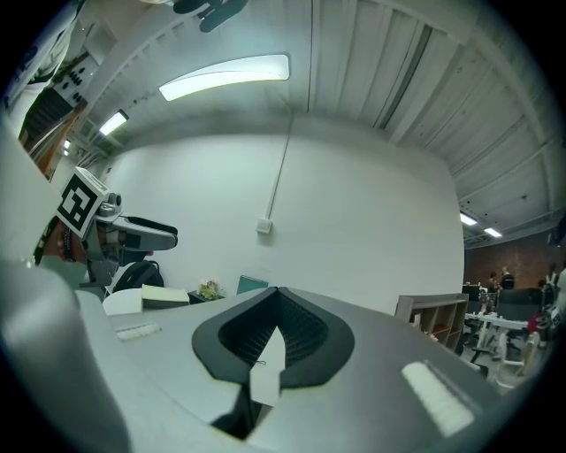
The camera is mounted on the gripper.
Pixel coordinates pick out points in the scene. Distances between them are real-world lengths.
The point at <252, 165> lies at a distance from the point at <334, 271> of about 37.5 inches.
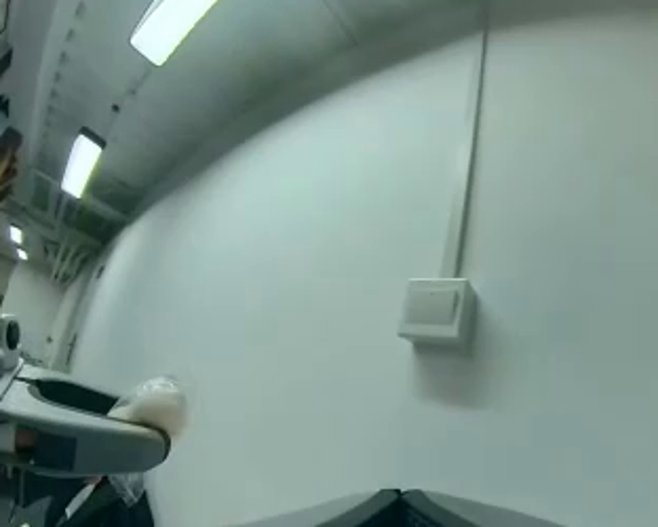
The point at <264, 207> lies at a distance from the point at <549, 350> of about 32.6 inches.
